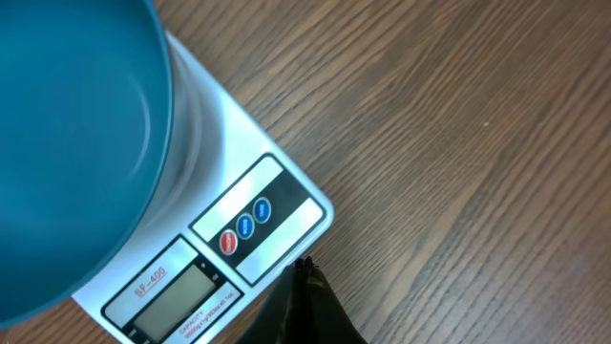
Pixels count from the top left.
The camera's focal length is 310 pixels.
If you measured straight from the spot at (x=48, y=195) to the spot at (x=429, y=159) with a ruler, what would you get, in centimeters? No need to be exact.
23 centimeters.
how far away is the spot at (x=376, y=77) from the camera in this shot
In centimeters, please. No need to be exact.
22 centimeters.
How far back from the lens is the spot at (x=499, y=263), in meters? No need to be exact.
0.22 meters.
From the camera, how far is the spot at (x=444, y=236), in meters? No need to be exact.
0.22 meters.
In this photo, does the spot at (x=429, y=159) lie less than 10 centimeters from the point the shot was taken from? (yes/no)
No.
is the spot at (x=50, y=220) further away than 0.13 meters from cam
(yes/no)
Yes.
